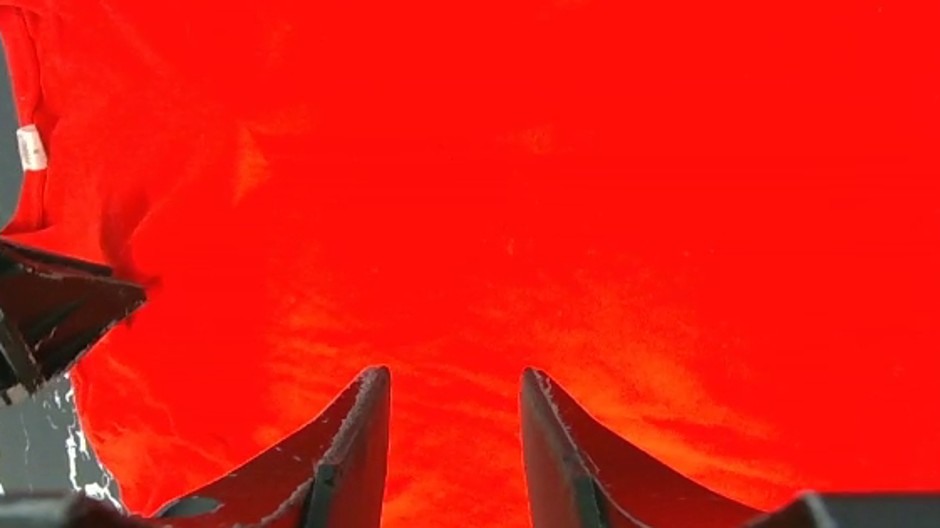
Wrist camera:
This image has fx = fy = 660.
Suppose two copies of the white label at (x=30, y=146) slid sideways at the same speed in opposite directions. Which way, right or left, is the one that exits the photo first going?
left
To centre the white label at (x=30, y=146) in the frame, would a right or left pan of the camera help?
left
